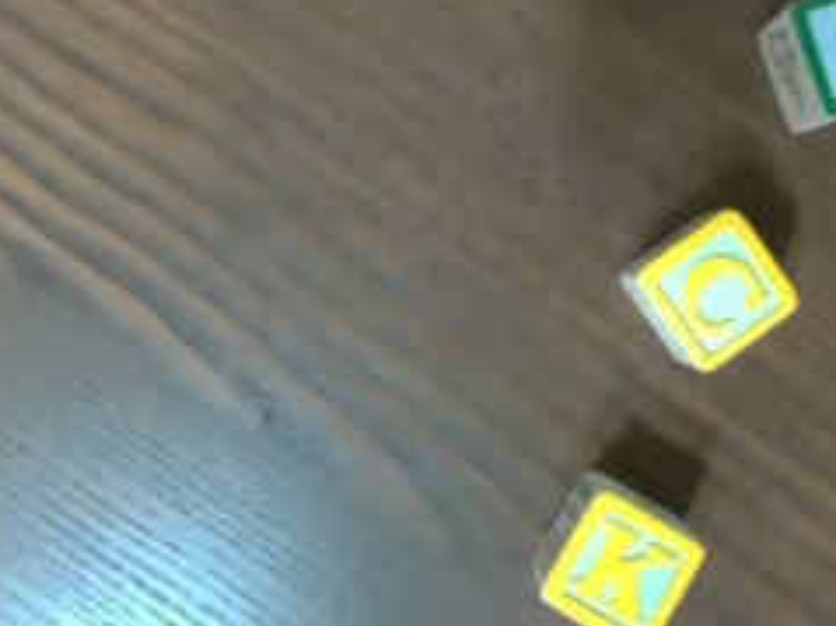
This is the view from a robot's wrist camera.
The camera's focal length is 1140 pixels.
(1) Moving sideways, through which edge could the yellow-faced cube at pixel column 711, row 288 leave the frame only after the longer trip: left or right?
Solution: Left.
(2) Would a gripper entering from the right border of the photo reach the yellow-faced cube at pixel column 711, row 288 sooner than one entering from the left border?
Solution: Yes.
